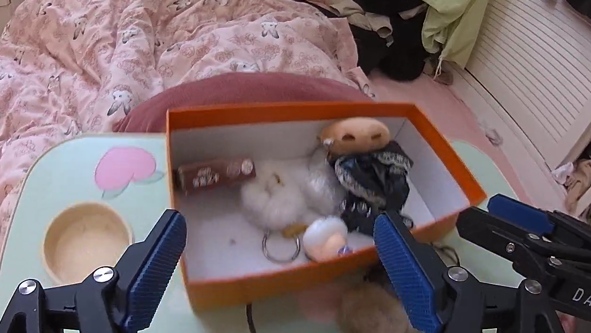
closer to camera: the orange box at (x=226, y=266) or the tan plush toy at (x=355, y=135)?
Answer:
orange box
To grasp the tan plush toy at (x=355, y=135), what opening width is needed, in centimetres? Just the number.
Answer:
2.9
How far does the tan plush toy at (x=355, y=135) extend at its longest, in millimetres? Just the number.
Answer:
57
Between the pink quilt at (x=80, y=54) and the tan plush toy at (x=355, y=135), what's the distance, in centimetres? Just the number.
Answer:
71.0
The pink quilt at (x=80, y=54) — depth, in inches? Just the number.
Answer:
23.6
